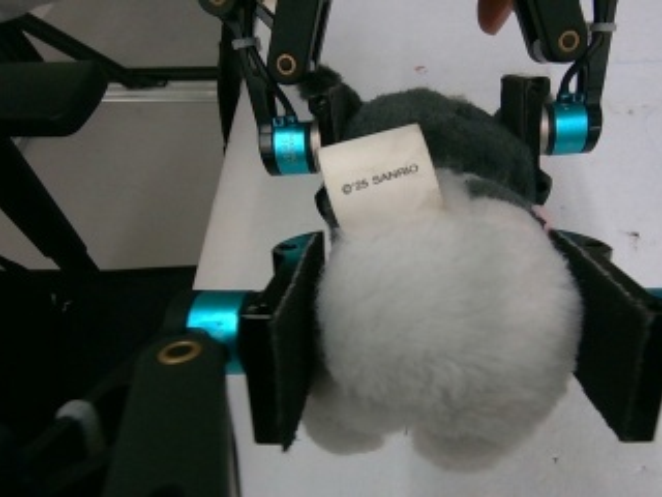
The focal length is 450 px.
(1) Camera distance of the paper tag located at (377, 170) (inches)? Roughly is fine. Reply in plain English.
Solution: Seen from the camera, the paper tag located at (377, 170) lies at a depth of 3 in.
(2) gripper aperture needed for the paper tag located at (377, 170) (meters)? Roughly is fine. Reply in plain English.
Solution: Edge to edge, the paper tag located at (377, 170) spans 0.02 m.
